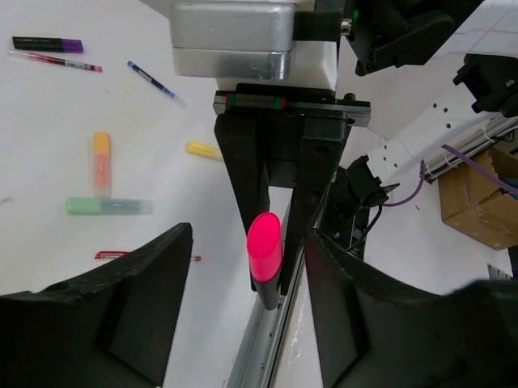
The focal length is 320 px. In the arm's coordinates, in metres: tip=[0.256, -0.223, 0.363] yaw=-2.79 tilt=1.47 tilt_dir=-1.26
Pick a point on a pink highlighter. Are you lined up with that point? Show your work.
Pink highlighter: at (265, 232)
Spot straight below the gripper: (241, 237)
Gap right in the picture ≈ 0.011 m
Gap up in the picture ≈ 0.003 m
Picture right, in the arm's axes = (cos(yaw), sin(yaw)) = (cos(-2.79), sin(-2.79)) = (-0.939, -0.344)
Picture up, in the arm's axes = (-sin(yaw), cos(yaw)) = (0.344, -0.939)
Move = gap right * picture right + gap up * picture up = 0.011 * (-0.939, -0.344) + 0.003 * (0.344, -0.939) = (-0.009, -0.007) m
Goal = tip + move = (0.256, -0.223) + (-0.009, -0.007) = (0.247, -0.230) m
Length of the move = sqrt((-0.009)^2 + (-0.007)^2) = 0.011 m
Lined up (within 0.02 m)? 0.011 < 0.02, so yes
